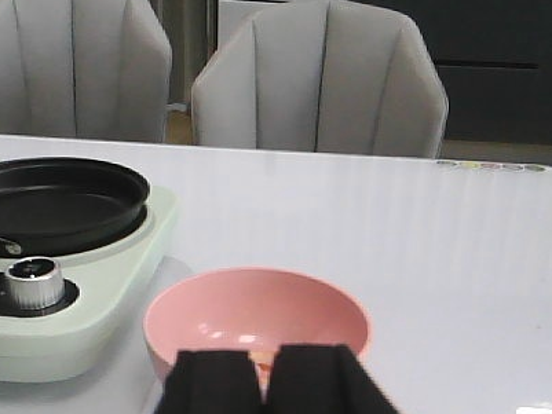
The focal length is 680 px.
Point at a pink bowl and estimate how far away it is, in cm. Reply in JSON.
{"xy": [253, 311], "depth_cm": 43.9}
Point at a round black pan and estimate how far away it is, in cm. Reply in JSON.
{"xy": [61, 205], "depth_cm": 55.3}
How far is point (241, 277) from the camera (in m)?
0.443
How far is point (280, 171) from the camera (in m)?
0.839
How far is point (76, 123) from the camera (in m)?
1.811
